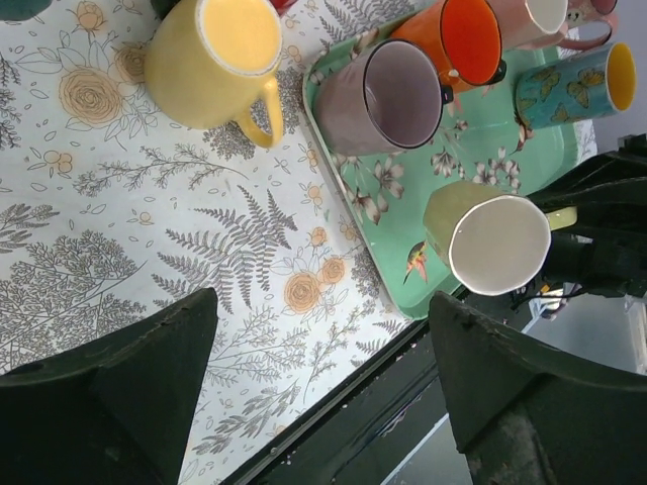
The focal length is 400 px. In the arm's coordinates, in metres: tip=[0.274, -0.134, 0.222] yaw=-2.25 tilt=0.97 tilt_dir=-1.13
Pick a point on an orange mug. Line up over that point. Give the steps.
Orange mug: at (457, 32)
Spot straight below the gripper: (184, 262)
Offset right in the image ≈ 0.245 m
Offset up in the image ≈ 0.228 m
Image right, in the arm's axes = (cos(yaw), sin(yaw)) = (cos(-2.25), sin(-2.25)) = (-0.628, -0.778)
Image up, in the arm's axes = (-sin(yaw), cos(yaw)) = (0.778, -0.628)
Move = offset right × image right + offset up × image up = 0.245 × (-0.628, -0.778) + 0.228 × (0.778, -0.628) = (0.024, -0.334) m
Goal = tip + move = (0.274, -0.134) + (0.024, -0.334) = (0.298, -0.468) m
Length of the move = √(0.024² + (-0.334)²) = 0.335 m
Lined up before the move (within 0.02 m)? 0.335 ≥ 0.02, so no
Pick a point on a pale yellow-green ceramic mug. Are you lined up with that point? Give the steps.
Pale yellow-green ceramic mug: at (488, 232)
Spot straight below the gripper: (184, 262)
Offset right in the image ≈ 0.223 m
Offset up in the image ≈ 0.027 m
Image right, in the arm's axes = (cos(yaw), sin(yaw)) = (cos(-2.25), sin(-2.25)) = (-0.628, -0.778)
Image up, in the arm's axes = (-sin(yaw), cos(yaw)) = (0.778, -0.628)
Move = offset right × image right + offset up × image up = 0.223 × (-0.628, -0.778) + 0.027 × (0.778, -0.628) = (-0.119, -0.190) m
Goal = tip + move = (0.274, -0.134) + (-0.119, -0.190) = (0.155, -0.324) m
Length of the move = √((-0.119)² + (-0.190)²) = 0.224 m
Lined up (within 0.02 m)? 0.224 ≥ 0.02, so no
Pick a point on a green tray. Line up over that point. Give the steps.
Green tray: at (463, 151)
Spot straight below the gripper: (184, 262)
Offset right in the image ≈ 0.338 m
Offset up in the image ≈ 0.133 m
Image right, in the arm's axes = (cos(yaw), sin(yaw)) = (cos(-2.25), sin(-2.25)) = (-0.628, -0.778)
Image up, in the arm's axes = (-sin(yaw), cos(yaw)) = (0.778, -0.628)
Move = offset right × image right + offset up × image up = 0.338 × (-0.628, -0.778) + 0.133 × (0.778, -0.628) = (-0.109, -0.346) m
Goal = tip + move = (0.274, -0.134) + (-0.109, -0.346) = (0.165, -0.480) m
Length of the move = √((-0.109)² + (-0.346)²) = 0.363 m
Lined up before the move (within 0.02 m)? 0.363 ≥ 0.02, so no
